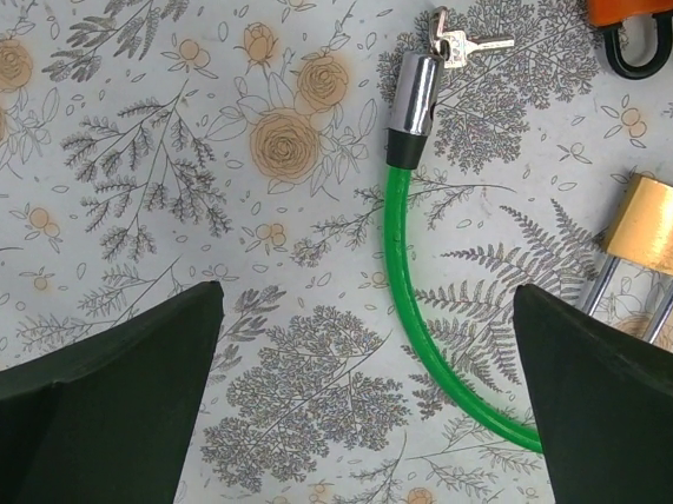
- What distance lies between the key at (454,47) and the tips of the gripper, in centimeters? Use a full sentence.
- The straight-line distance between the gripper tips and the key at (454,47) is 16.1 centimeters.
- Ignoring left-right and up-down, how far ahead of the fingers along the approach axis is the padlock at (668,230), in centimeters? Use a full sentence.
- Looking down the gripper's axis, the fingertips are behind the padlock at (668,230) by 8.7 centimeters.
